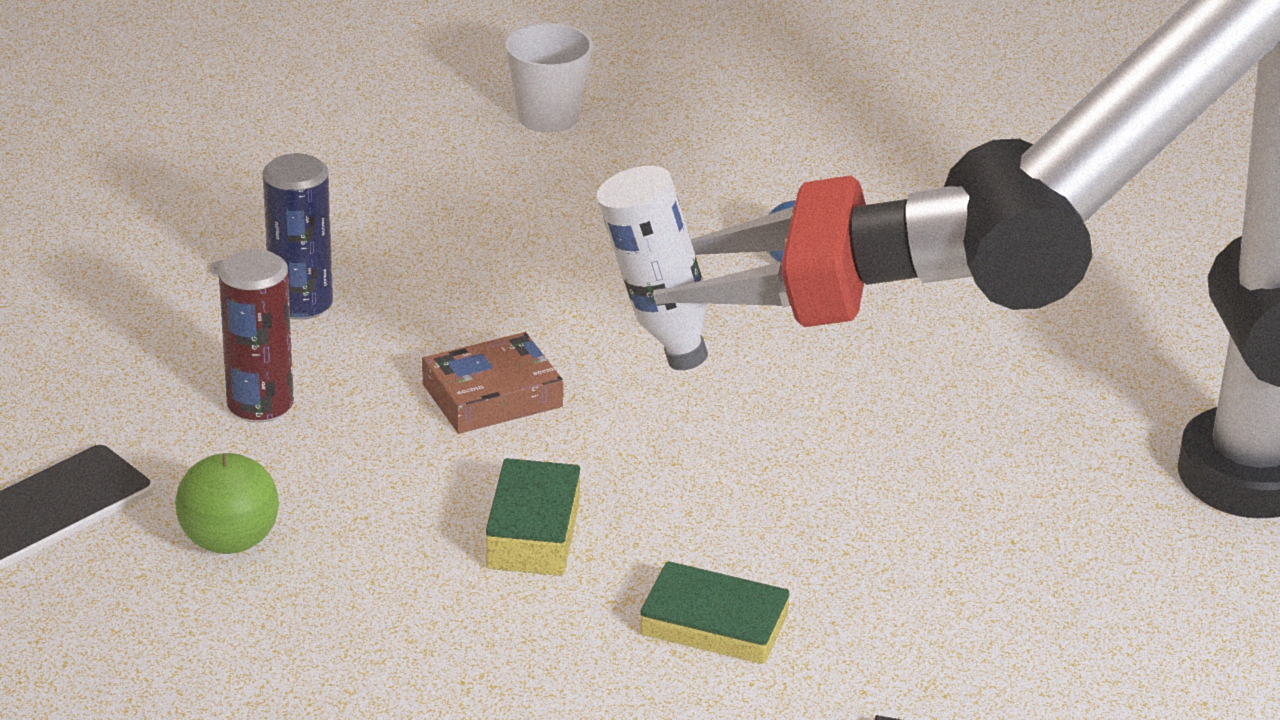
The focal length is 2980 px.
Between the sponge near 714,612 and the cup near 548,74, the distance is 71cm.
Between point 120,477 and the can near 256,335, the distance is 15cm.
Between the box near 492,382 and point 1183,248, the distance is 65cm.
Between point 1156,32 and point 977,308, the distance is 50cm.
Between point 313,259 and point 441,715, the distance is 50cm.
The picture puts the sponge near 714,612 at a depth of 214cm.
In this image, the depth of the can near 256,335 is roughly 230cm.
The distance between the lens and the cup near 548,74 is 268cm.
